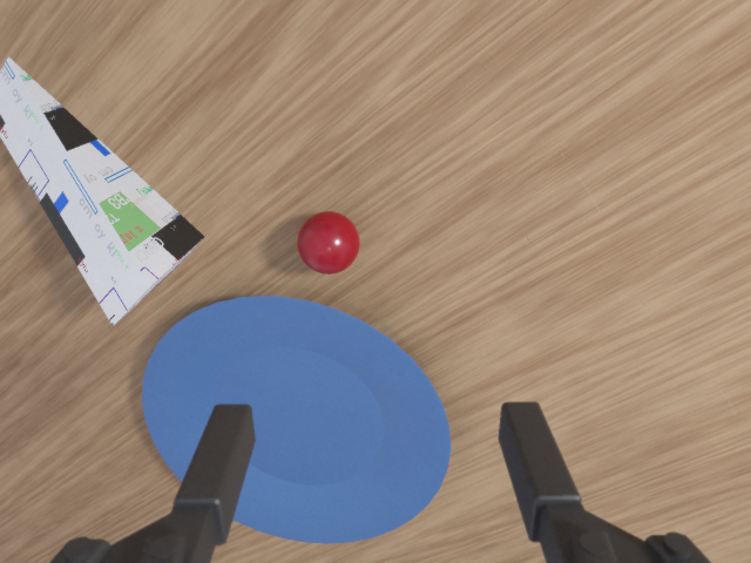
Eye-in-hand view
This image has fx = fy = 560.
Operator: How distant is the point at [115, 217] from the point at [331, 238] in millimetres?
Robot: Around 126 mm.
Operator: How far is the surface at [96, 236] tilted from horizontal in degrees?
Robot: Around 25 degrees.
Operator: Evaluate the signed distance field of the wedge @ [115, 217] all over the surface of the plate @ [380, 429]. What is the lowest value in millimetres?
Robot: Around 28 mm.
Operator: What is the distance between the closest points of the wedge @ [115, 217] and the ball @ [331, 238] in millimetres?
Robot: Around 71 mm.
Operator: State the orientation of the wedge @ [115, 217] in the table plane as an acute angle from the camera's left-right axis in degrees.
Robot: Around 45 degrees.
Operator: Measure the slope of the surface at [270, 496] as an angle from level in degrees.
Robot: Around 18 degrees.
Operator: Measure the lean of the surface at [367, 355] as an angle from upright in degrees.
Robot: Around 72 degrees.
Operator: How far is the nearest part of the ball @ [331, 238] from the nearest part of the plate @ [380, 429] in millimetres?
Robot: Around 25 mm.
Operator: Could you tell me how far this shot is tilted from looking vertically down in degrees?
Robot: Around 29 degrees.
